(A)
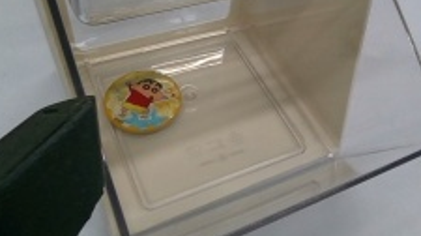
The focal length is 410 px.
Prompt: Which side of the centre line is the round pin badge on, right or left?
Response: left

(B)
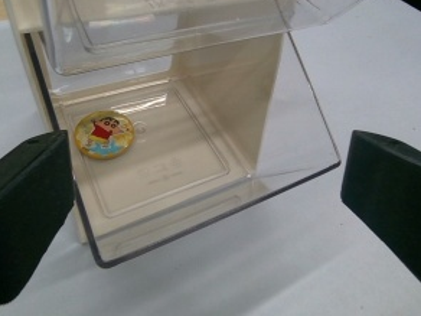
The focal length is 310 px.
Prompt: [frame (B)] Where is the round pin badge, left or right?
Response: left

